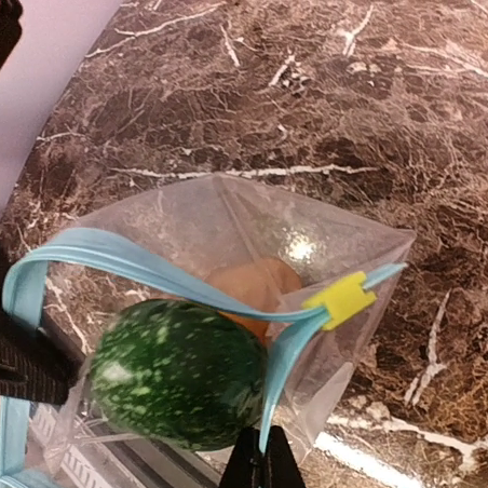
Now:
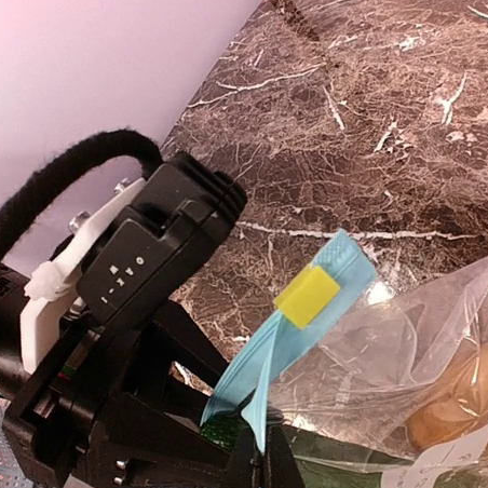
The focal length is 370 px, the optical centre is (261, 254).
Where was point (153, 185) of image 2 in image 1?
moved
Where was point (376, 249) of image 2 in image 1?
[268, 187]
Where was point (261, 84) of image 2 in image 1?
[159, 28]
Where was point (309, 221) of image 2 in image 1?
[199, 162]
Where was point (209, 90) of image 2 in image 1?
[108, 38]
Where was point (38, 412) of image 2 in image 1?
moved
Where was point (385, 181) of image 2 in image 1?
[280, 116]
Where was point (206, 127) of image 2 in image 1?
[102, 76]
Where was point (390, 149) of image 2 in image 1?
[286, 83]
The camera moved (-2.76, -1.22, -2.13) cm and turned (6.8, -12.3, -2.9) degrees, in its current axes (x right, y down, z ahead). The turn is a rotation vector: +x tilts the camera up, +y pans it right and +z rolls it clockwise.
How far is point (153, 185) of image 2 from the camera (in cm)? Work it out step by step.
In image 1: it moved, so can't triangulate
Depth ≈ 8.4 cm
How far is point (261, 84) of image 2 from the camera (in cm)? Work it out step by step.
In image 1: (159, 28)
Lens distortion: too large to triangulate
Depth ≈ 50.2 cm
